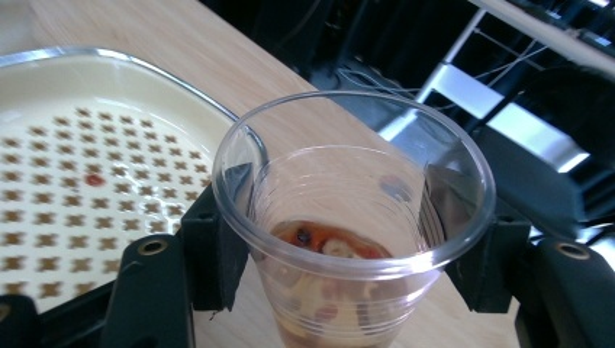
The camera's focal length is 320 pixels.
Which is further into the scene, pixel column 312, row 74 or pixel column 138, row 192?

pixel column 312, row 74

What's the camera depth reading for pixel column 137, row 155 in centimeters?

around 17.5 cm

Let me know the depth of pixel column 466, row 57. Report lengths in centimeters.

around 169.6 cm

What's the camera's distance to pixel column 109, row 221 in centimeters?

around 14.6 cm

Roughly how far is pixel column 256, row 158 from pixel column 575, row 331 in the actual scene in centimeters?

around 9.5 cm

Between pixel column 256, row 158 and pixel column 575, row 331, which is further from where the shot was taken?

pixel column 256, row 158

